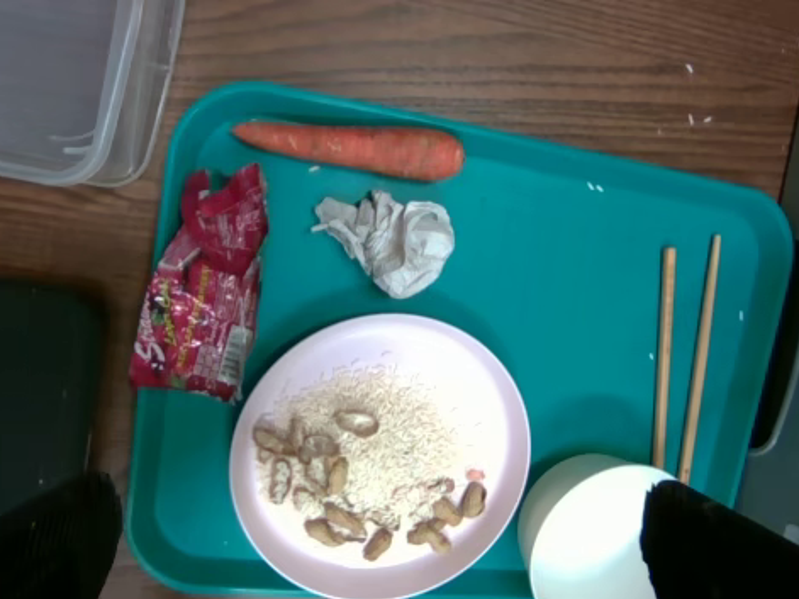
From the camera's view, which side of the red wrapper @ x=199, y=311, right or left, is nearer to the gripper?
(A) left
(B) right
B
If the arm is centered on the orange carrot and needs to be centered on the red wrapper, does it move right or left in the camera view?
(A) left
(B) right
A
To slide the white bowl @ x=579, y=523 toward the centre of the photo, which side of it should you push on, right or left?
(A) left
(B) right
B
